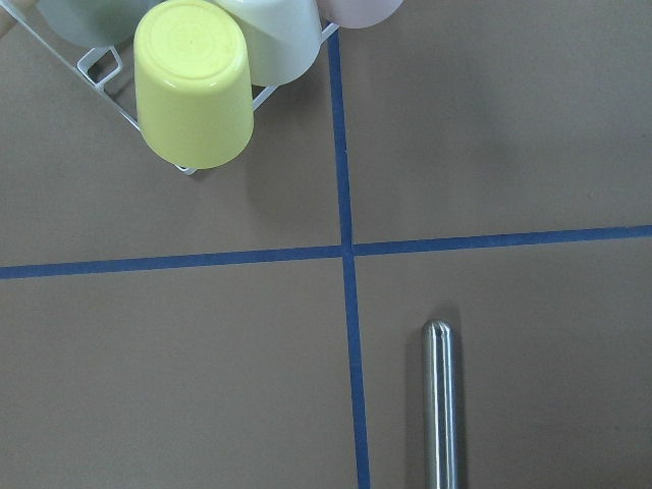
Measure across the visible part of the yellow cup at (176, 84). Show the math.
Physical size ~ 6.2 cm
Edge pixels: (135, 88), (250, 79)
Apparent size = sqrt((250 - 135)**2 + (88 - 79)**2) = 115 px
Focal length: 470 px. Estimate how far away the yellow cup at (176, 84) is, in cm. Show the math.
Distance = focal length * physical size / apparent size = 470 * 6.2 / 115 = 25.3 cm
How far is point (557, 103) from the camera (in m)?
0.402
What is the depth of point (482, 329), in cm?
38.6
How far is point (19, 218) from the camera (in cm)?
39.4
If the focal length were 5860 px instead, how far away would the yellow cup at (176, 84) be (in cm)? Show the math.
Distance = focal length * physical size / apparent size = 5860 * 6.2 / 115 = 315.9 cm
